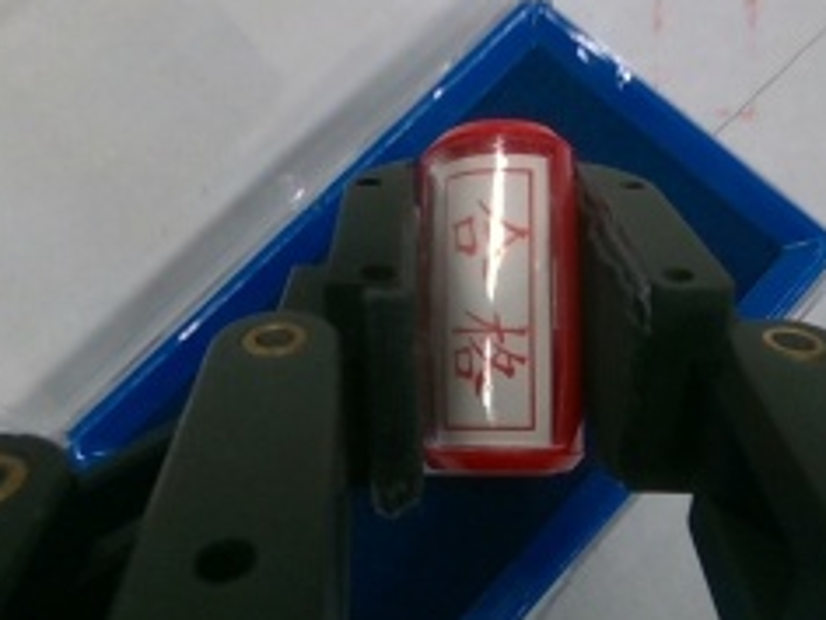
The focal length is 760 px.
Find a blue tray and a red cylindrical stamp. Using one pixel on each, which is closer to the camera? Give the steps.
Blue tray: pixel (460, 565), depth ≈ 13.7 cm
Red cylindrical stamp: pixel (498, 299), depth ≈ 10.1 cm
Depths: 10.1 < 13.7
Closer: red cylindrical stamp
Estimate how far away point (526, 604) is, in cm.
13.4
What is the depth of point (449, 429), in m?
0.100
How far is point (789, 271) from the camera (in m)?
0.148
